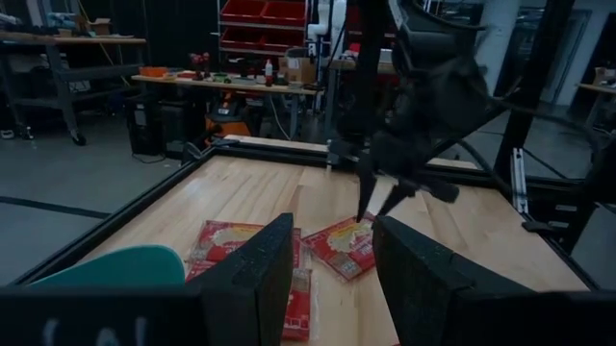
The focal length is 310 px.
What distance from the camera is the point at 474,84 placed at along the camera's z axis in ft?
1.13

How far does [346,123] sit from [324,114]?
2545mm

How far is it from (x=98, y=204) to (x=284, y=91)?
174.4 cm

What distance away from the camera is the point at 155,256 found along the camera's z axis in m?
0.28

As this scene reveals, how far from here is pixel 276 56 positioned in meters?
3.54

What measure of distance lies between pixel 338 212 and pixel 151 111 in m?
2.89

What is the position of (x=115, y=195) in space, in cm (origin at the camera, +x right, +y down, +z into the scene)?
(-145.2, 14.8, 231.5)

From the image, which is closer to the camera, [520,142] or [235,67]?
[520,142]

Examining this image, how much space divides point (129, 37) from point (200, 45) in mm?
797

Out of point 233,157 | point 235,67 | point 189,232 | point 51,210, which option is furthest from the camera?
point 235,67

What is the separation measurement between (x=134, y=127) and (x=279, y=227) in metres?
3.40

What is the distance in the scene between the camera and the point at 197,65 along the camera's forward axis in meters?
3.10

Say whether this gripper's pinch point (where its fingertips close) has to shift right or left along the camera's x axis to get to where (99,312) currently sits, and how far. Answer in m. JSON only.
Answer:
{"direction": "left", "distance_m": 0.034}

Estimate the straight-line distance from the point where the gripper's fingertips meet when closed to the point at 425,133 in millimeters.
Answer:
307

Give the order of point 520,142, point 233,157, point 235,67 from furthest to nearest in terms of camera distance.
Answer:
1. point 235,67
2. point 233,157
3. point 520,142

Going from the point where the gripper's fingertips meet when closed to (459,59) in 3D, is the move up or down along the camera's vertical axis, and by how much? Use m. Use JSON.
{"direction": "up", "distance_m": 0.151}

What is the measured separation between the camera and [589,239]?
2194 millimetres

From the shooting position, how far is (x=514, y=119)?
2.270 ft

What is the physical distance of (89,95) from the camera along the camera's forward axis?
3390 mm

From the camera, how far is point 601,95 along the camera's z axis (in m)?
4.17

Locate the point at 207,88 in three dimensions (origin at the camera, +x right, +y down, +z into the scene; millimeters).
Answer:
(-1016, -863, 3079)

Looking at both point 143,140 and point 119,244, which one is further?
point 143,140

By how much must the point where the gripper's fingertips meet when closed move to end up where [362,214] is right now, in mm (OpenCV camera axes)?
(65, 37, 338)

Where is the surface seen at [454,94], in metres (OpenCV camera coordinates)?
(0.161, -0.090, 0.345)

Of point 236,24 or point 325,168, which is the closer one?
point 325,168

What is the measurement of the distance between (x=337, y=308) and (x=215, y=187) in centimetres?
38.8

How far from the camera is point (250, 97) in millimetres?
3310
